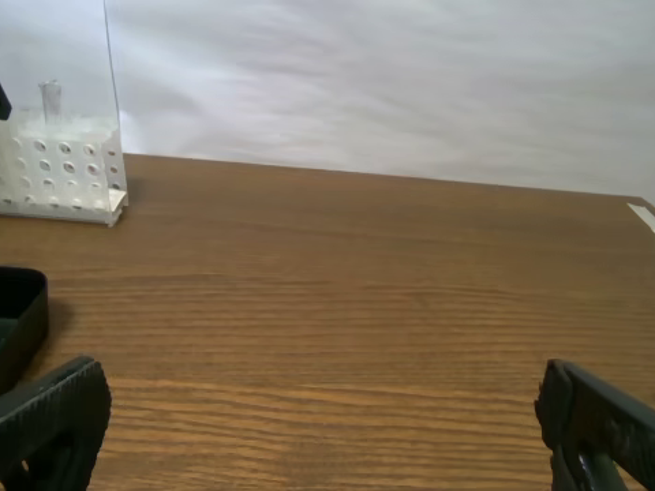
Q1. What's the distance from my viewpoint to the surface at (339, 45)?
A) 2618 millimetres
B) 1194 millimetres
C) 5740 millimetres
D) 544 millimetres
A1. D) 544 millimetres

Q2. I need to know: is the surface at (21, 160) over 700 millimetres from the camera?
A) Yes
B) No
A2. B) No

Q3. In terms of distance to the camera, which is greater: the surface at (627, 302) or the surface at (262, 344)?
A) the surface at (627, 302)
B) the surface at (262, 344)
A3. A) the surface at (627, 302)

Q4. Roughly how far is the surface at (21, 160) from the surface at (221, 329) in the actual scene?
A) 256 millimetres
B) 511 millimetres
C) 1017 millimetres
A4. A) 256 millimetres

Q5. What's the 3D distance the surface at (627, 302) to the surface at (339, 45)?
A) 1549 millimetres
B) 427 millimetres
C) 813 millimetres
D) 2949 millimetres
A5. B) 427 millimetres

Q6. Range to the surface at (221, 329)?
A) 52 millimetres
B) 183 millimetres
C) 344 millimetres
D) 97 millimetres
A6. C) 344 millimetres

